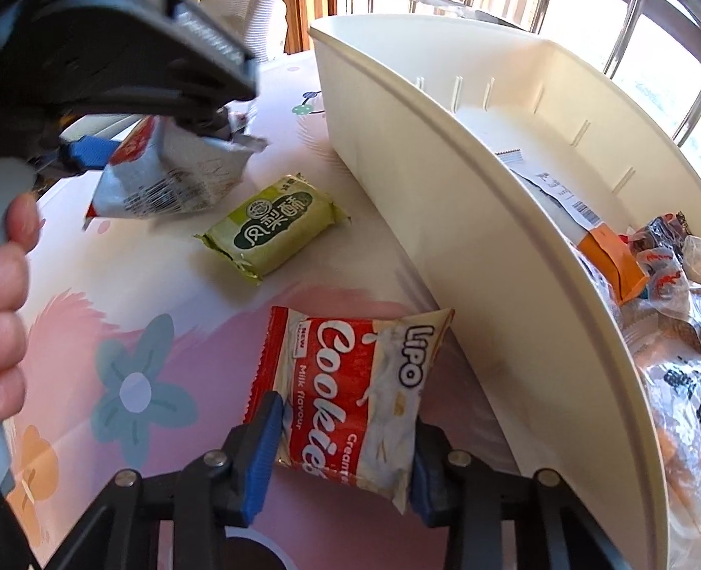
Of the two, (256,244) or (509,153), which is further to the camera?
(509,153)

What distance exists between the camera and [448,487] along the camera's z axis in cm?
6.8

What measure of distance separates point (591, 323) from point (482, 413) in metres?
0.079

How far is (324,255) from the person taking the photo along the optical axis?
6.36 inches

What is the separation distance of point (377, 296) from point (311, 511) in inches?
4.16

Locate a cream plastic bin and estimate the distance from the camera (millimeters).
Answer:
(437, 182), 113 millimeters

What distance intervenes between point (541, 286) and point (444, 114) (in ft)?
0.205

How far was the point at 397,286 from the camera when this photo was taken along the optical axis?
15.5 cm

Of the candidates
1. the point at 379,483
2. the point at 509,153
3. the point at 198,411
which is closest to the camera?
the point at 379,483

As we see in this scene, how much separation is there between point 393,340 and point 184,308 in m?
0.113

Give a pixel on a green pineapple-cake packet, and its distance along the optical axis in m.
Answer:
(279, 225), 0.148 m

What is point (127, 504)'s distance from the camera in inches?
1.94

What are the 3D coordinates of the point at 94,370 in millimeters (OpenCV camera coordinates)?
(-148, 45, 129)

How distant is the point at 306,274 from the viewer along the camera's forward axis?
0.514ft

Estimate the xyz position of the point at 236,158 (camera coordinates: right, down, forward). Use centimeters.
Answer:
(-5.7, -6.6, 14.3)

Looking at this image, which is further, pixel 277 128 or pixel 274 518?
pixel 277 128

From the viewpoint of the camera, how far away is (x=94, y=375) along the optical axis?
0.127 meters

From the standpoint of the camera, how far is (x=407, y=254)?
163mm

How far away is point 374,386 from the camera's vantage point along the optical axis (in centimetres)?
9.5
